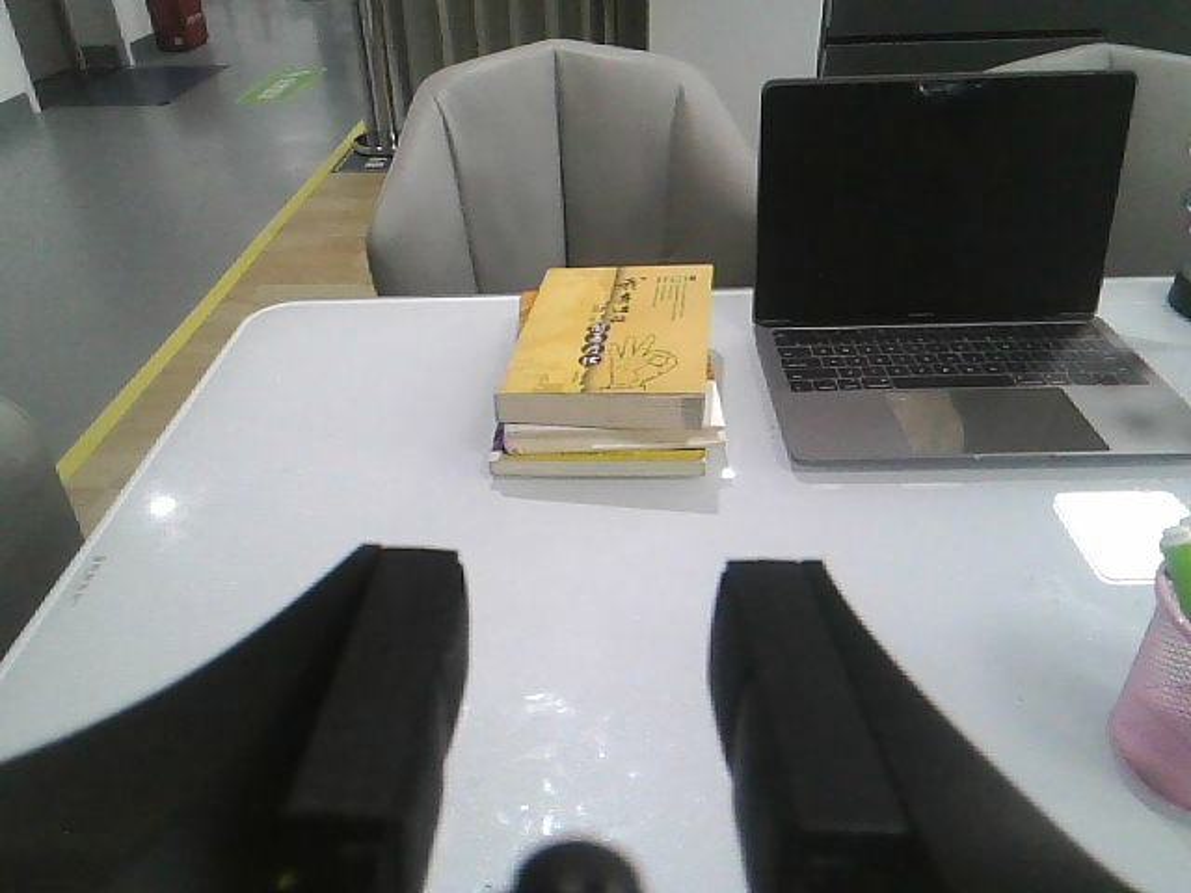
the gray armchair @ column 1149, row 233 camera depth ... 1040mm
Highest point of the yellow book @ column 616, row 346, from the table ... 69mm
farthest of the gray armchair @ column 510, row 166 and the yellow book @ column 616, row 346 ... the gray armchair
